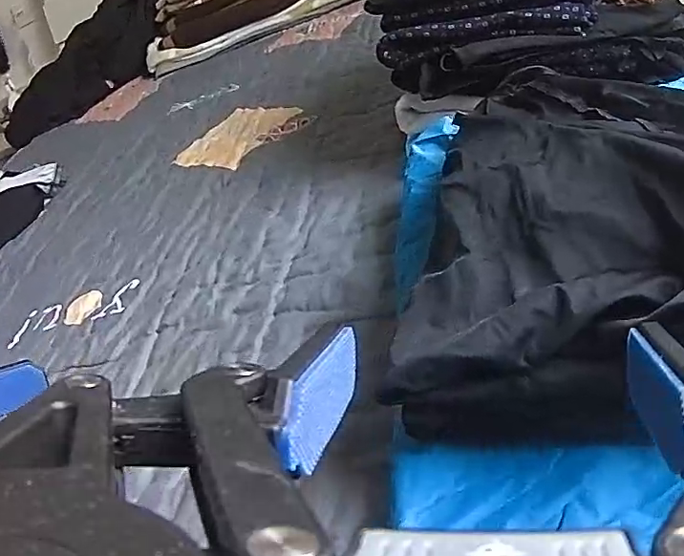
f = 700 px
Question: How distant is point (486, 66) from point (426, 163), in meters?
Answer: 0.111m.

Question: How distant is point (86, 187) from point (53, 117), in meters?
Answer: 0.708m.

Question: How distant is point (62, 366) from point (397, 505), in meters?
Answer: 0.511m.

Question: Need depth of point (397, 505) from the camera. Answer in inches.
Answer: 15.3in.

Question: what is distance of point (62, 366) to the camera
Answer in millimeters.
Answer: 764mm.

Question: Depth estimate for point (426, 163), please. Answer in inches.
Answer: 24.5in.

